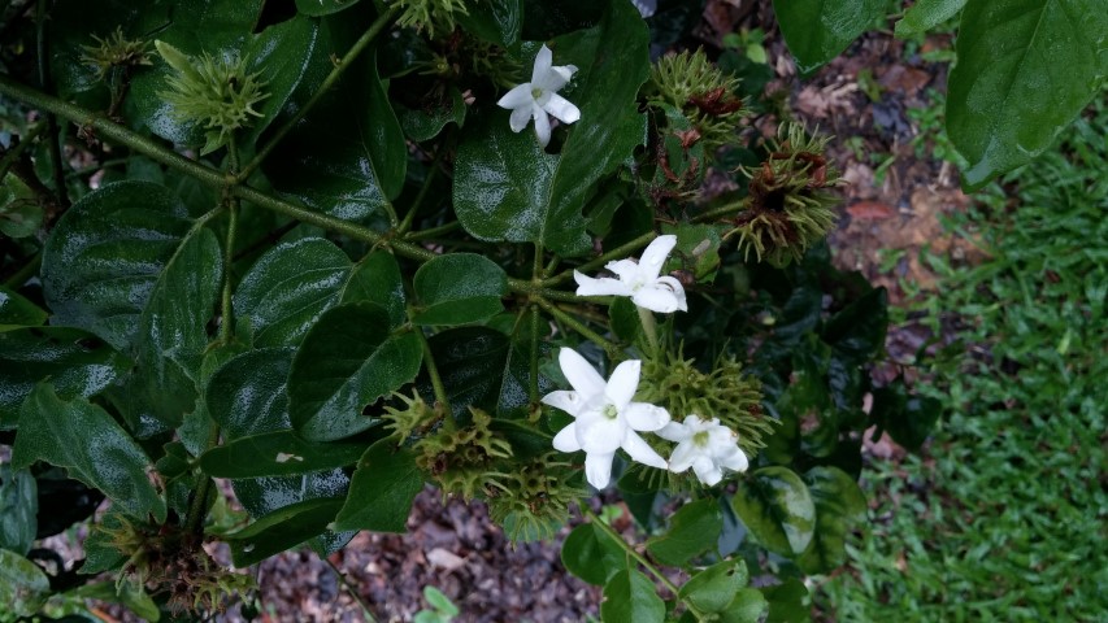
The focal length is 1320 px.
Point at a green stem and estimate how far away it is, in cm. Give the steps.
Position in the image: (603, 258)
Edge pixels: (543, 284), (656, 234)
Span in the image = √((656 - 543)² + (284 - 234)²) = 124 px
True span ≈ 3.6 cm
Distance from the camera = focal length × true span / span in the image = 1320 × 3.6 / 124 = 38.3 cm
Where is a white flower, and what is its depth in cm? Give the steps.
Position in the image: (604, 417)
Edge pixels: (566, 348), (652, 466)
Span in the image = √((652 - 566)² + (466 - 348)²) = 146 px
True span ≈ 3.9 cm
Distance from the camera = focal length × true span / span in the image = 1320 × 3.9 / 146 = 35.3 cm
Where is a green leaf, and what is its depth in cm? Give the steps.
Position in the image: (340, 135)
Edge pixels: (340, 16), (340, 216)
Span in the image = 216 - 16 = 200 px
True span ≈ 6.3 cm
Distance from the camera = focal length × true span / span in the image = 1320 × 6.3 / 200 = 41.6 cm
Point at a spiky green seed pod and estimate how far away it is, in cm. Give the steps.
Position in the image: (787, 199)
Edge pixels: (765, 260), (811, 136)
Span in the image = √((811 - 765)² + (260 - 136)²) = 132 px
True span ≈ 3.7 cm
Distance from the camera = focal length × true span / span in the image = 1320 × 3.7 / 132 = 37.0 cm
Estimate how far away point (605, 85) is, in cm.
39.3
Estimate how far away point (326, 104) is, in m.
0.411
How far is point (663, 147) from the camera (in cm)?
39.3
